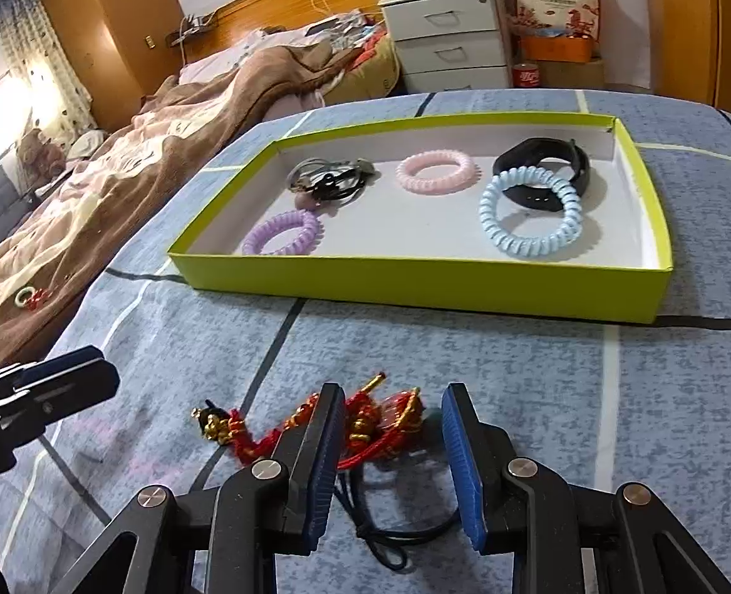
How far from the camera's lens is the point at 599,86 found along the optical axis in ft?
3.76

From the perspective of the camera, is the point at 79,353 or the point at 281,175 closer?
the point at 79,353

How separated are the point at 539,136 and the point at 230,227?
232mm

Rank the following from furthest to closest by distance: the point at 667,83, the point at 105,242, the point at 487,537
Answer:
the point at 667,83 > the point at 105,242 > the point at 487,537

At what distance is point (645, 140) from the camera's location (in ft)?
0.71

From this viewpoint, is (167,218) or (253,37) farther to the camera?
(253,37)

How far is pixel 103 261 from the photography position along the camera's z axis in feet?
1.70

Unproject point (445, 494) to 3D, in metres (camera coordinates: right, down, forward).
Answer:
(0.027, 0.069, 0.120)

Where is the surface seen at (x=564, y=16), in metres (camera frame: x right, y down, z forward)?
(0.733, -1.077, 1.033)

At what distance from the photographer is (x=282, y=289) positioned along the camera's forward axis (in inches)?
8.09

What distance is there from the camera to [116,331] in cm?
24.7

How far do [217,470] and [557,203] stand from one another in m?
0.22

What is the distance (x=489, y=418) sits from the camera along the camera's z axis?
0.436ft

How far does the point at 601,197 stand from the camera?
192mm

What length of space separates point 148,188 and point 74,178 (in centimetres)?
104.1

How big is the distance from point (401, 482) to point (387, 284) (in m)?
0.09

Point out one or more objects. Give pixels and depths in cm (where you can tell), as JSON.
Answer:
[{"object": "blue patterned table", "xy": [705, 442], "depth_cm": 9.2}, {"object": "lime-green shallow tray", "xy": [423, 280], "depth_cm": 16.2}, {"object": "red-and-gold knotted cord charm", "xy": [374, 429]}, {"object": "brown blanket", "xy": [112, 172]}, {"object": "black band", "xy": [548, 160]}]

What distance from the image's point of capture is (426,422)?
141 millimetres
